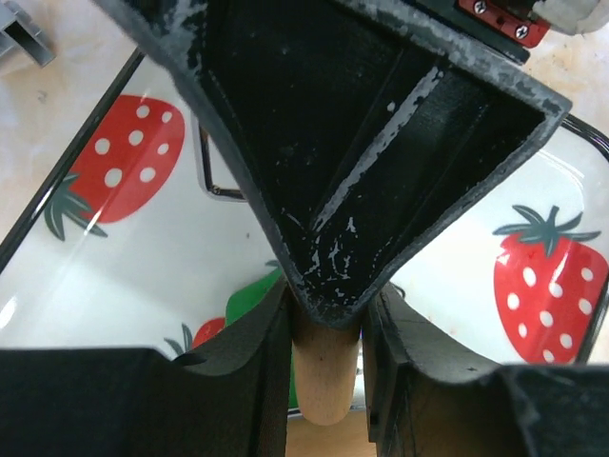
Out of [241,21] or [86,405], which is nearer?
[86,405]

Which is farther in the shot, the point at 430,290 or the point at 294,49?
the point at 430,290

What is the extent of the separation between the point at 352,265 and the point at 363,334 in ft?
0.130

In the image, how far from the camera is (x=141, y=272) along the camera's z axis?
202 mm

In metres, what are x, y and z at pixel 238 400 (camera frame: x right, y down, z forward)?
(-0.007, 0.019, 0.045)

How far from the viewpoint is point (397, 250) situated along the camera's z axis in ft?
0.308

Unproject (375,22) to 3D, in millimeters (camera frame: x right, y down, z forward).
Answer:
(11, -32, 64)

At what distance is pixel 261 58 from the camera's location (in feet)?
0.237

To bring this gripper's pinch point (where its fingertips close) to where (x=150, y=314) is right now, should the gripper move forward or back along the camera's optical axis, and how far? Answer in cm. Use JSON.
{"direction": "forward", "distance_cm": 5.0}

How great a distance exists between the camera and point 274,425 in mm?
79

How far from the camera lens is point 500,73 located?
62 mm

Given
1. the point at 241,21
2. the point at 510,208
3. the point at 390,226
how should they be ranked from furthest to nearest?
the point at 510,208 > the point at 390,226 > the point at 241,21

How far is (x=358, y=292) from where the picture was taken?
0.102 m

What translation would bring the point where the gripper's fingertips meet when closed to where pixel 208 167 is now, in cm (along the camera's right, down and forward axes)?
(-5.9, -5.0, 6.2)

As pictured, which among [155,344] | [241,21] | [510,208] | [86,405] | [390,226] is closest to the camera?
[86,405]

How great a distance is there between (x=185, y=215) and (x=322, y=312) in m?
0.122

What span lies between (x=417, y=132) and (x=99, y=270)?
0.175 m

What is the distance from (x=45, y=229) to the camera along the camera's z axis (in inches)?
7.98

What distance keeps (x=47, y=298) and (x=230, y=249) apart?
8.6 centimetres

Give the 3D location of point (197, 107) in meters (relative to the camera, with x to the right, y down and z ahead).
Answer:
(-0.018, -0.020, 0.070)

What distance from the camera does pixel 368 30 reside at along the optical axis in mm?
69

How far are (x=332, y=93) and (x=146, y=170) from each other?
0.514 ft

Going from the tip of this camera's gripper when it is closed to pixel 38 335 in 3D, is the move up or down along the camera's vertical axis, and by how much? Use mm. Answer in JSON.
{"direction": "down", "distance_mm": 29}

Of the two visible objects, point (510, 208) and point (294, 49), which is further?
point (510, 208)

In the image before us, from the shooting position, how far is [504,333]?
208mm

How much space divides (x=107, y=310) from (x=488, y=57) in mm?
194

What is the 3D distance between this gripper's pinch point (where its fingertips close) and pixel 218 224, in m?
0.082
